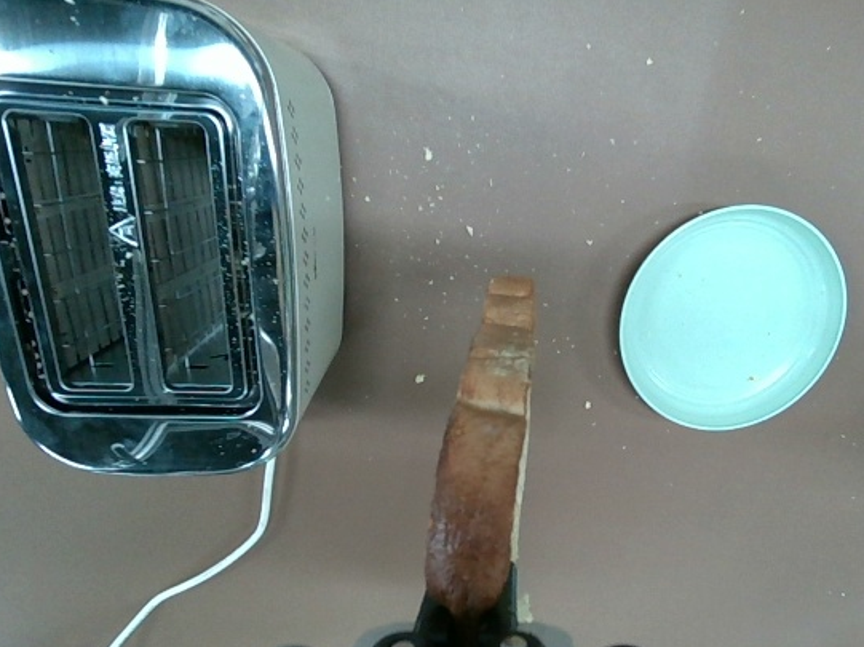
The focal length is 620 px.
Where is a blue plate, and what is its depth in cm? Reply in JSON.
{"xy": [735, 307], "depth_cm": 53.5}
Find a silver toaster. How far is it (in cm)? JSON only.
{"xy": [171, 195], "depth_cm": 32.0}
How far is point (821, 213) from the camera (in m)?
0.520
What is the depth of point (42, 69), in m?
0.273
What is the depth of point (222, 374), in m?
0.340
